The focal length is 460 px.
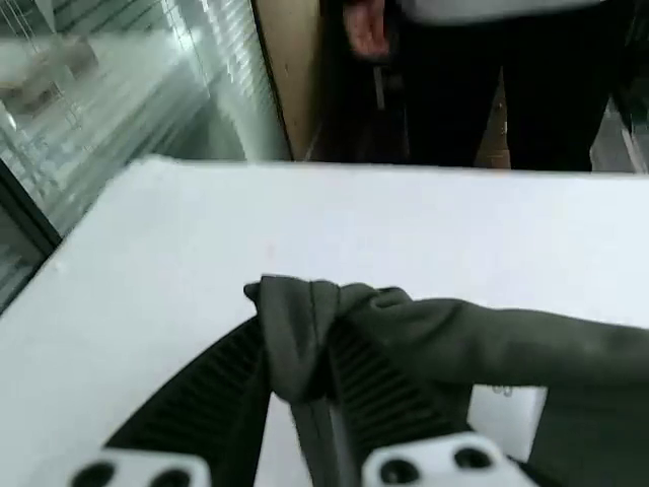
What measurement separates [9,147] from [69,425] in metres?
0.481

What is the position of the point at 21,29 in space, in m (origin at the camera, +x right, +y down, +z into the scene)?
(-0.462, -0.325, 0.696)

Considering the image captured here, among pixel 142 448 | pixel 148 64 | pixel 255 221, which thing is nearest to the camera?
pixel 142 448

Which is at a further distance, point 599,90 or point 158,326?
point 599,90

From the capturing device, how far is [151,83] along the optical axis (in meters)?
0.965

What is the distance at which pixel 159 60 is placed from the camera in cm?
98.9

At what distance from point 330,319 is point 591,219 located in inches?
18.05

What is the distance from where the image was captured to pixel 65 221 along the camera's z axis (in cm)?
78.9

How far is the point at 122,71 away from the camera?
88.7cm

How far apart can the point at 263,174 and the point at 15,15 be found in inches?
18.28

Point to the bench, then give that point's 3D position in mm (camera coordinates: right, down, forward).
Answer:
(305, 213), at (-22, -35, 551)

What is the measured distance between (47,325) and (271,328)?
1.542 ft

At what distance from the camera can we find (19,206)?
0.663 metres

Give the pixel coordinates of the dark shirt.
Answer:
(507, 346)

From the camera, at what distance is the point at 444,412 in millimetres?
86

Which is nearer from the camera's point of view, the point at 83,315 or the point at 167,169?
the point at 83,315

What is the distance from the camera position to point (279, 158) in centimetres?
158.6

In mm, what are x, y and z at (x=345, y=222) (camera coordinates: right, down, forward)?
(25, -23, 531)

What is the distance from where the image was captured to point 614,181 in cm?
51.7
